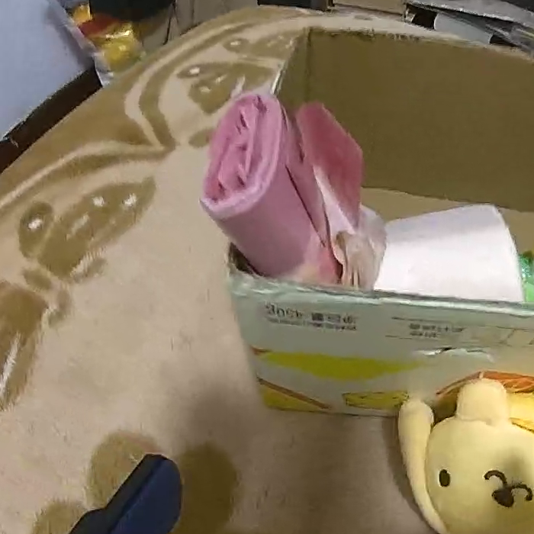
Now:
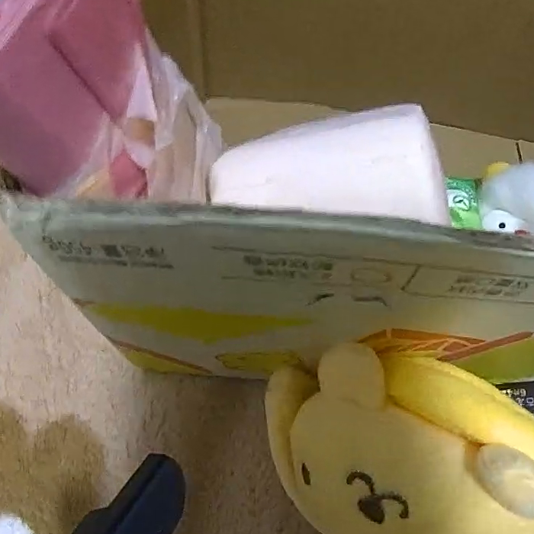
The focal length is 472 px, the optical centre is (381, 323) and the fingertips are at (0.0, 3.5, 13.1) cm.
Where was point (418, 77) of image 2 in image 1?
[480, 168]
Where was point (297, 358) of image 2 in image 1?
[407, 396]
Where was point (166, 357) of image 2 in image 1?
[300, 396]
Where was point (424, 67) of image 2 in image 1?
[486, 161]
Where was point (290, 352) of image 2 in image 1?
[403, 391]
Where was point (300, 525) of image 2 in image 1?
[404, 527]
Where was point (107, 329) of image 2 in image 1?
[264, 372]
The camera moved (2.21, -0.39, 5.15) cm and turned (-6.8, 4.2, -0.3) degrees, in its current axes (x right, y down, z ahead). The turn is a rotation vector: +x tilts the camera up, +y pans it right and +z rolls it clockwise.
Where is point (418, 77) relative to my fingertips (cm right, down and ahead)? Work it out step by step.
In image 1: (480, 168)
Lens distortion: too large to triangulate
Estimated depth ≈ 20.3 cm
Right of the camera ≈ 1.8 cm
Down from the camera ≈ -11.7 cm
Offset = (right, down, depth) - fingertips = (1.8, -11.7, 20.3) - (0.0, 3.5, 13.1) = (1.8, -15.2, 7.2) cm
Between the fingers? no
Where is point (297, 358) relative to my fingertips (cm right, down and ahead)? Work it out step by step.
In image 1: (407, 396)
Lens distortion: small
With the camera's turn undone = (407, 396) rotated by (6.8, -4.2, 0.3) degrees = (372, 339)
Shift in x = 372 - 297 = 75 px
Pixels from centre = 372 - 381 = -9 px
Depth = (focal length * move right - pixels from centre * move ahead) / shift = (472 * 2.21 - (-9) * 5.15) / 75 = (1043.12 - (-46.35)) / 75 = 1089.47 / 75 = 14.5 cm
Right of the camera = (x - centre x) * depth / focal length = (297 - 381) * 14.5 / 472 = -2.6 cm
Down from the camera = (y - centre y) * depth / focal length = (358 - 323) * 14.5 / 472 = 1.1 cm
Offset = (right, down, depth) - fingertips = (-2.6, 1.1, 14.5) - (0.0, 3.5, 13.1) = (-2.6, -2.4, 1.4) cm
Between the fingers? no
